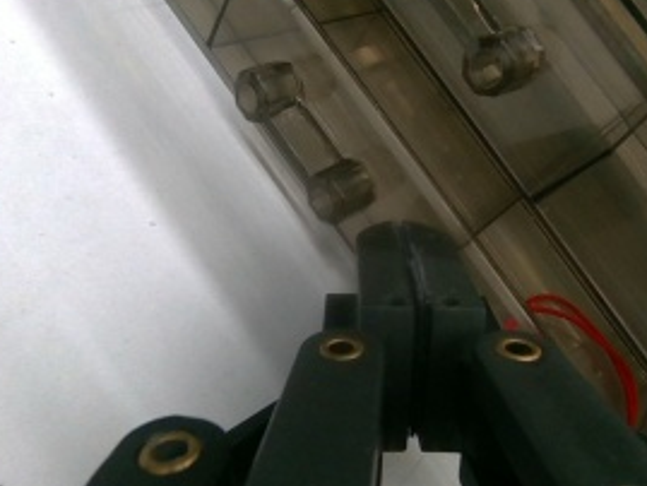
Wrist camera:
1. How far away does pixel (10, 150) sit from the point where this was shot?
Pixel (10, 150) sits about 9.8 centimeters away.
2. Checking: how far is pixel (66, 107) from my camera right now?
10.6 centimeters or so.
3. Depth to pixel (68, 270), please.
Its depth is about 9.3 centimeters.
